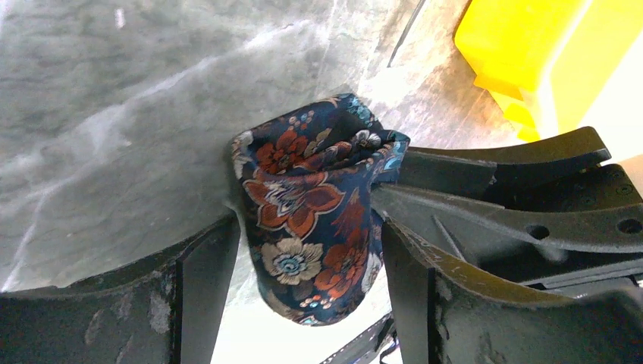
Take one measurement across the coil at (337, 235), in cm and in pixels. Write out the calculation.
True span ~ 9.4 cm
Opposite edges: (311, 104), (352, 311)
Span in the image = sqrt((352 - 311)**2 + (311 - 104)**2) = 211 px
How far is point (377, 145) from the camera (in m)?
0.164
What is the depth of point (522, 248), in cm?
16.0
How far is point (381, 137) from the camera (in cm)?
16.6
